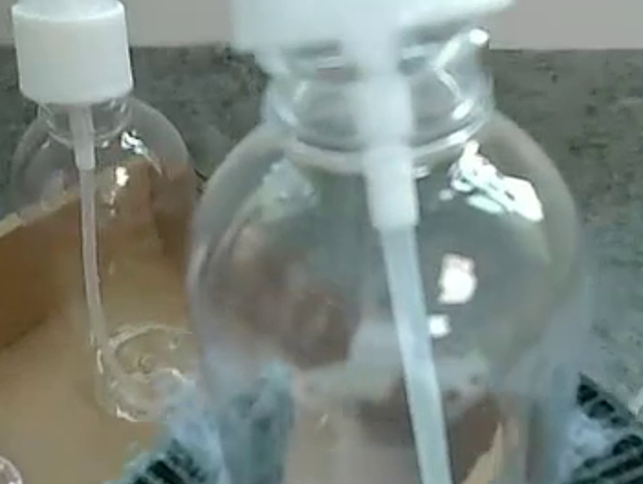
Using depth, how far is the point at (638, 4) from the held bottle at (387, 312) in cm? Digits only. 32.6
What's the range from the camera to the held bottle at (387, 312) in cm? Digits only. 8.8
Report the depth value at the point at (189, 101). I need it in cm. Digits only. 37.9
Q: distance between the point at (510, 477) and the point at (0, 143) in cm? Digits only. 31.8
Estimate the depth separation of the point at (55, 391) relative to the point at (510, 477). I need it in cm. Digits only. 16.9
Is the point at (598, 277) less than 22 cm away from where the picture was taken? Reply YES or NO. NO
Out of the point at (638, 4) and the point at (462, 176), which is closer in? point at (462, 176)
